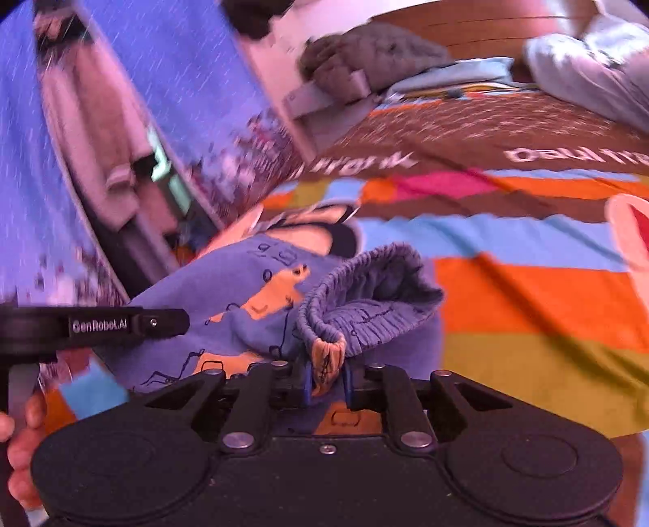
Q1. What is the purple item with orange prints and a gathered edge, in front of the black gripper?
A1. A piece of clothing

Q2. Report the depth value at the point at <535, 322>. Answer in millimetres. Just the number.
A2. 171

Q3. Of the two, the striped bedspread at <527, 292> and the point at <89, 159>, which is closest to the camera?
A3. striped bedspread at <527, 292>

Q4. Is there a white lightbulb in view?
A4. No, none is visible.

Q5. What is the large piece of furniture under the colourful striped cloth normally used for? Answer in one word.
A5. Sleeping

